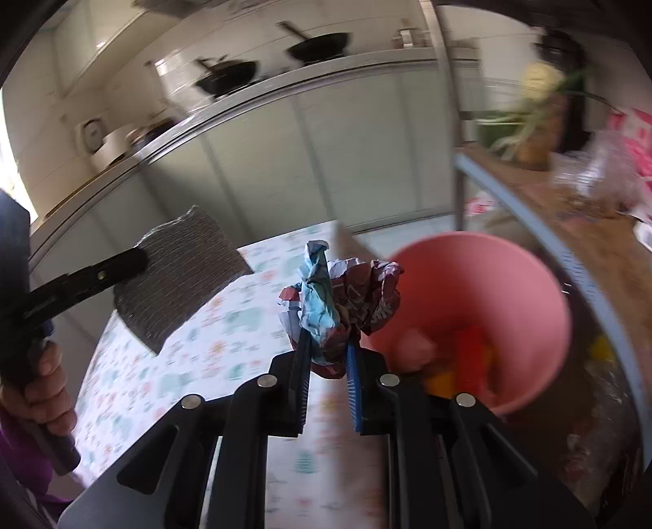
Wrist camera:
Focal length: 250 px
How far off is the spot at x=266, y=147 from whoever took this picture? 0.896m
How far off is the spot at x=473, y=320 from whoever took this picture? 0.356m
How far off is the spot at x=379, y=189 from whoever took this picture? 1.033m
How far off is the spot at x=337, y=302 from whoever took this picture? 0.114m
